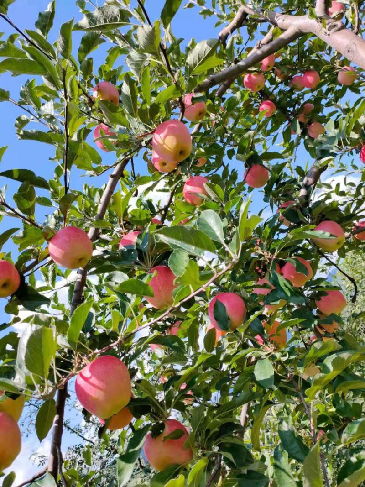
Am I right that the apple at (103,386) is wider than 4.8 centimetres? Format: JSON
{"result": true}
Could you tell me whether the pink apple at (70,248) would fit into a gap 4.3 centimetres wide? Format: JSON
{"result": false}
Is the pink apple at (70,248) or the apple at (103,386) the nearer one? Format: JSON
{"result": "apple"}
